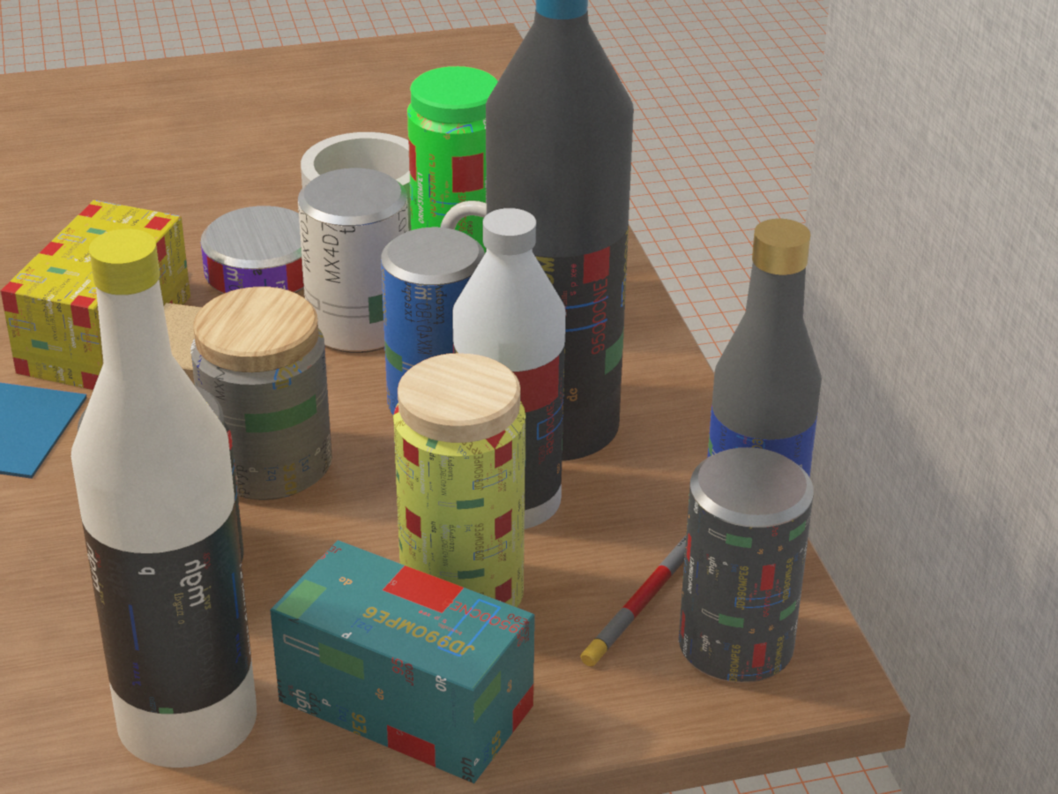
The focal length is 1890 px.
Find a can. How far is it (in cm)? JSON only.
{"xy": [744, 564], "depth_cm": 100.4}
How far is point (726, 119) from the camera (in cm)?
313.4
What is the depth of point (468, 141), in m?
1.335
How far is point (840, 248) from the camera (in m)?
1.902
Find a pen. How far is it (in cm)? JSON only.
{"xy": [634, 605], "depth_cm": 109.8}
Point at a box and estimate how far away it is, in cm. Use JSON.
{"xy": [68, 294], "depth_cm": 125.2}
